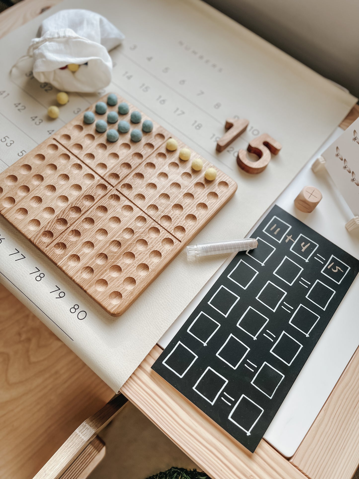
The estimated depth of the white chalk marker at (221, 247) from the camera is 48.8 centimetres.
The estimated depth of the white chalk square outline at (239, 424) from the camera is 43.0 centimetres.
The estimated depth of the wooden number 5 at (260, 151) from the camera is 54.2 centimetres.
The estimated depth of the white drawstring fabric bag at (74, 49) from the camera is 52.9 centimetres.
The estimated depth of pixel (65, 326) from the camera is 44.8 centimetres.
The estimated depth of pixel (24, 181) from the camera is 48.7 centimetres.
